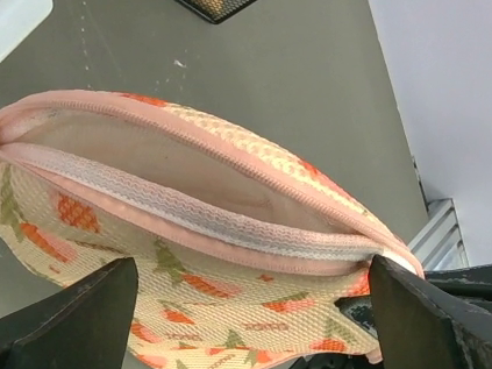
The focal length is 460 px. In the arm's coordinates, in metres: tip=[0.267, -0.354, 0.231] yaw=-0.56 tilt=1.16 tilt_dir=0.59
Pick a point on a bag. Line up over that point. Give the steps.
Bag: pixel (246, 243)
Where the gripper would land: (250, 268)
Gap right in the image: about -0.012 m
Gap up in the image: about 0.008 m
Image right, in the arm's axes = (cos(yaw), sin(yaw)) = (cos(-0.56), sin(-0.56)) = (0.847, -0.531)
Image up, in the arm's axes = (-sin(yaw), cos(yaw)) = (0.531, 0.847)
Move = gap right * image right + gap up * image up = -0.012 * (0.847, -0.531) + 0.008 * (0.531, 0.847) = (-0.006, 0.013) m
Goal = tip + move = (0.267, -0.354) + (-0.006, 0.013) = (0.261, -0.341) m
Length of the move = sqrt((-0.006)^2 + 0.013^2) = 0.014 m
Lined up before the move (within 0.02 m)? 0.014 < 0.02, so yes
